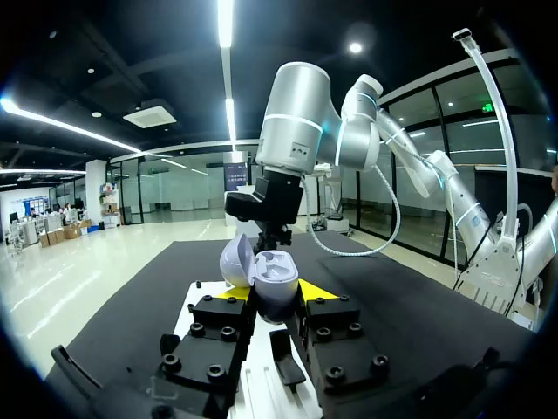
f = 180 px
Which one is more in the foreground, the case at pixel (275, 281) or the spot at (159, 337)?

The case at pixel (275, 281).

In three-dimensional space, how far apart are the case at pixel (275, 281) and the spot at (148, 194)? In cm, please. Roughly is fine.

About 541 cm.

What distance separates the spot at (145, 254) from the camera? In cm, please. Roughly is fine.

About 210 cm.

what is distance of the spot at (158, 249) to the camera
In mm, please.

About 2368 mm.

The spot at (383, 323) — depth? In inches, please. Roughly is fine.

About 8 in.

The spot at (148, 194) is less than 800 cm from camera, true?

Yes.

